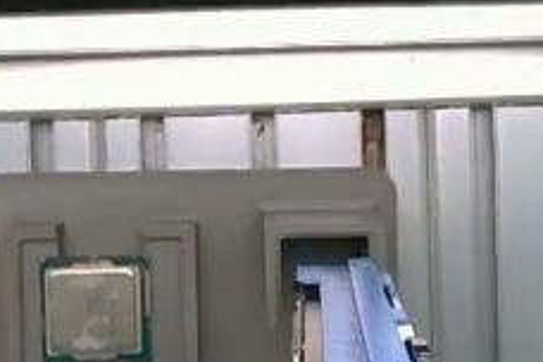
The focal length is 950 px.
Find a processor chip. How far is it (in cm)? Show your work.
Location: (91, 298)
Opposite edges: (44, 311), (146, 311)
Span in the image = 146 - 44 = 102 px
Physical span: about 3.5 cm
Distance from the camera = focal length * physical span / span in the image = 950 * 3.5 / 102 = 32.6 cm
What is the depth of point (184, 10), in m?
0.342
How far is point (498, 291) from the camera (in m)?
0.348
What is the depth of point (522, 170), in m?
0.348
